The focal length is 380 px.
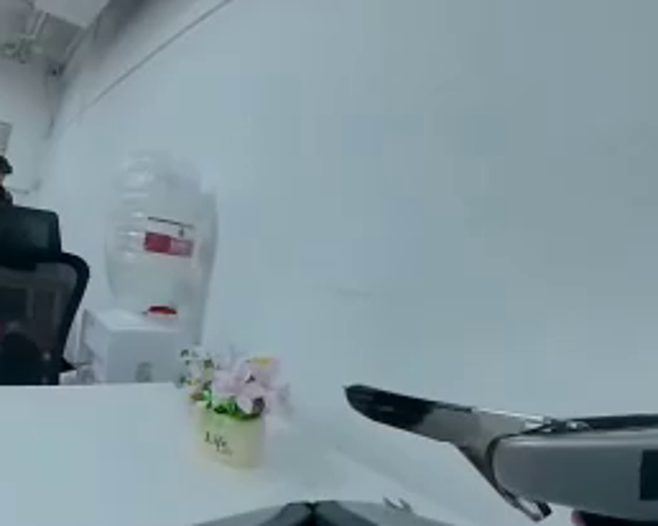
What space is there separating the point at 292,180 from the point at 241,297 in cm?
35.1

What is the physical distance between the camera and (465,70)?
73.5cm

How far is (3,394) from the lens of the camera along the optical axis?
0.544 metres

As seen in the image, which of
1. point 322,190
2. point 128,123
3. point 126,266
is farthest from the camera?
point 128,123

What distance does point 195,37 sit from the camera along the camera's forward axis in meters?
1.654

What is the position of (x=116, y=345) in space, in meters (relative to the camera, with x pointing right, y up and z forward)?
(-0.591, -0.220, 0.959)

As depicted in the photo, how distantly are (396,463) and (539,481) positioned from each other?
1.996ft

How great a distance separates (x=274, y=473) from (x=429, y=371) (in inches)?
12.82

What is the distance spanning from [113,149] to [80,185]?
70.3 centimetres

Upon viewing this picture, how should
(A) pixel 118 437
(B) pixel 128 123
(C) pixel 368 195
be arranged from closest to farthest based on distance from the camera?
(A) pixel 118 437 < (C) pixel 368 195 < (B) pixel 128 123

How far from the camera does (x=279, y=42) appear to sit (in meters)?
1.179

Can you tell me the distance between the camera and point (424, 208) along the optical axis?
29.20 inches

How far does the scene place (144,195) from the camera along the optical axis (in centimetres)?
107.3

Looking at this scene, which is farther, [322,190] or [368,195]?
[322,190]

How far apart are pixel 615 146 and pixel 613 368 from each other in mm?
342

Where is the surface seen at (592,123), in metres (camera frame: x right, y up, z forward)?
(0.430, 0.237, 0.563)

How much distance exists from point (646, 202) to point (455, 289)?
0.337m

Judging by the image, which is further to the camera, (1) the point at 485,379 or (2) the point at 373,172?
(2) the point at 373,172

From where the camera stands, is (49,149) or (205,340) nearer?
(205,340)

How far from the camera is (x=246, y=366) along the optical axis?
1.776ft

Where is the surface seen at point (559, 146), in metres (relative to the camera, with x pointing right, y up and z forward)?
(0.383, 0.201, 0.595)

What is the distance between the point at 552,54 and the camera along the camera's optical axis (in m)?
0.624

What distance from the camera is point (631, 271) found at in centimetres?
49.3
